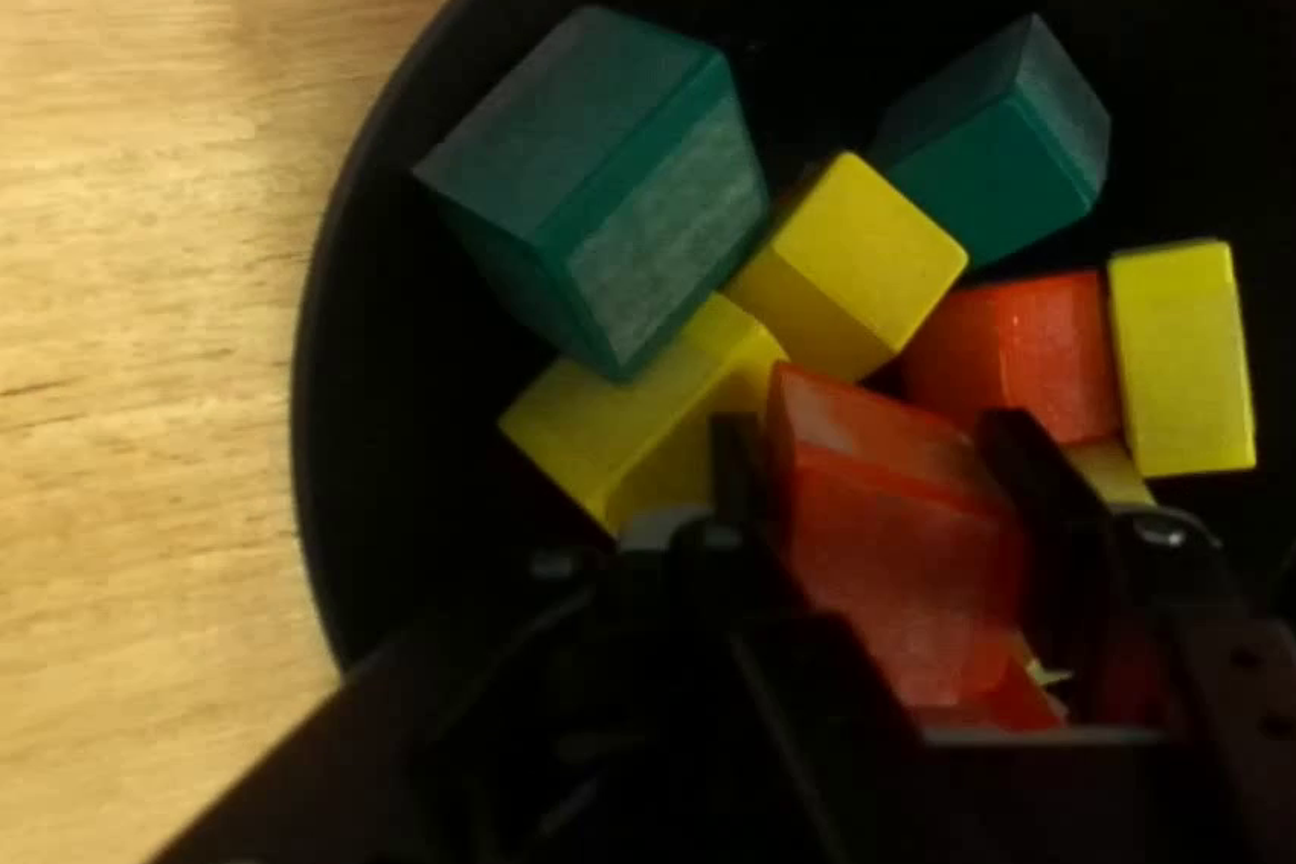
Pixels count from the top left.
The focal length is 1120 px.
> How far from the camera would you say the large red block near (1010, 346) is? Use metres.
0.186 m.
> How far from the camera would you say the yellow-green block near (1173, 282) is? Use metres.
0.179 m.
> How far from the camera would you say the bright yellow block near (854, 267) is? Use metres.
0.180 m.
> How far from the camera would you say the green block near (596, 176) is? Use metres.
0.152 m.
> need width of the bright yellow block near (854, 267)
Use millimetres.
28 mm.
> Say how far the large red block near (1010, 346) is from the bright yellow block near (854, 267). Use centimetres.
3.0 cm.
